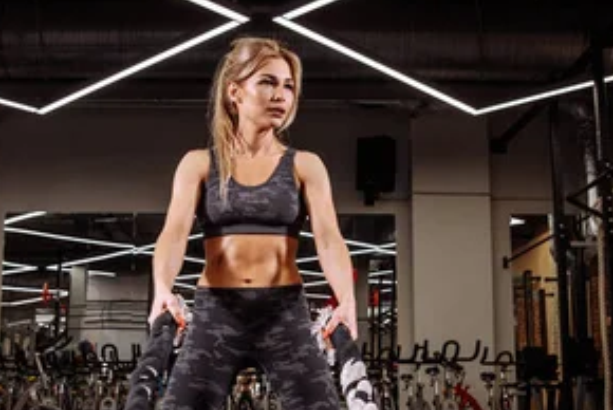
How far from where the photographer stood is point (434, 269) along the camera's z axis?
9.95 metres

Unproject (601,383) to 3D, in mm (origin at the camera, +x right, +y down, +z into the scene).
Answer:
(3135, 1916, 8990)

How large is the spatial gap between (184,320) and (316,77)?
23.1 feet

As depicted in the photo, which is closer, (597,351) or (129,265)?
(597,351)

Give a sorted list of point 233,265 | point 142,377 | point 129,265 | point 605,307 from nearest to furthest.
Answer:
point 142,377 < point 233,265 < point 605,307 < point 129,265

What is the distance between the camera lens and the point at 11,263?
11146 mm

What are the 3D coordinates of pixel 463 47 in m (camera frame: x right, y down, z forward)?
(1.45, -1.46, 8.01)

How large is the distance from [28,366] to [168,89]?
3.39 meters

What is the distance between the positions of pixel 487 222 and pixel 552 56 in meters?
2.60

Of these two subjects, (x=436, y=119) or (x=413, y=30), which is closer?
(x=413, y=30)

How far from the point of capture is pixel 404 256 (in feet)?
33.6

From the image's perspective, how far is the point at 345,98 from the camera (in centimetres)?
938

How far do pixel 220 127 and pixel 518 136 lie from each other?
29.4 feet

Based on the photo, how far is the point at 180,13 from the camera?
808cm

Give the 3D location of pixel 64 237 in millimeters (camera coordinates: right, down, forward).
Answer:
(-3342, 451, 11248)

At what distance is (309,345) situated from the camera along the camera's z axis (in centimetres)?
203

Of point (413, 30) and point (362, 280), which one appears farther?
point (362, 280)

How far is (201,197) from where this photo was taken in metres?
2.16

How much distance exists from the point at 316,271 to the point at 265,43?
10912 millimetres

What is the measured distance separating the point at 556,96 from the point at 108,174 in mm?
5254

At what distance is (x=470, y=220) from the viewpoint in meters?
10.1

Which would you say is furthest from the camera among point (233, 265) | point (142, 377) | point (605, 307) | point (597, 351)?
point (597, 351)

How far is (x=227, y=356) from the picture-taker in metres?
2.01
